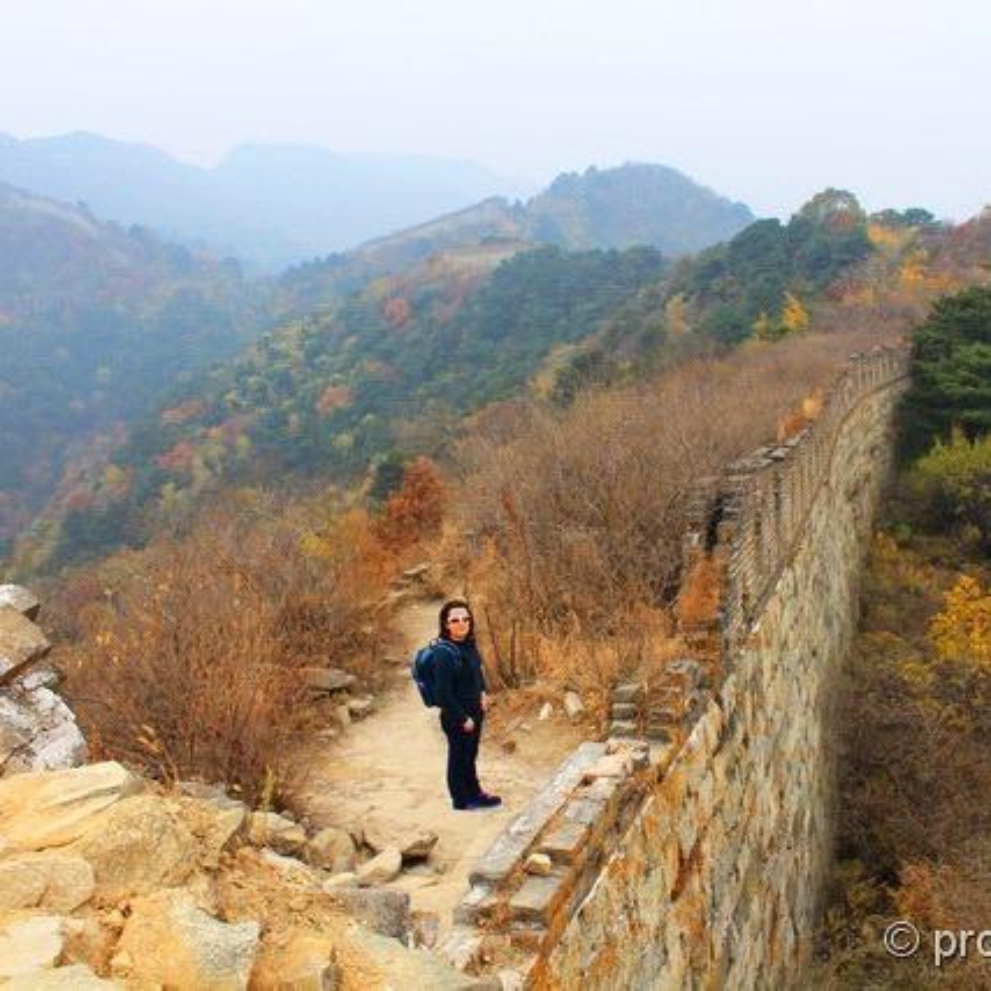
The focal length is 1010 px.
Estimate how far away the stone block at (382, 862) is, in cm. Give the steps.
Opposite edges: (358, 883), (402, 853)
Physical span ≈ 23.0 cm
Apparent span = √((402 − 358)² + (883 − 853)²) = 53 px
Depth = focal length × physical span ÷ apparent span = 1010 × 23.0 ÷ 53 = 438.3 cm
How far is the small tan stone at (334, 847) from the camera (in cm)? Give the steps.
Opposite edges: (305, 850), (357, 850)
Physical span ≈ 23.8 cm
Apparent span = 357 − 305 = 52 px
Depth = focal length × physical span ÷ apparent span = 1010 × 23.8 ÷ 52 = 462.3 cm
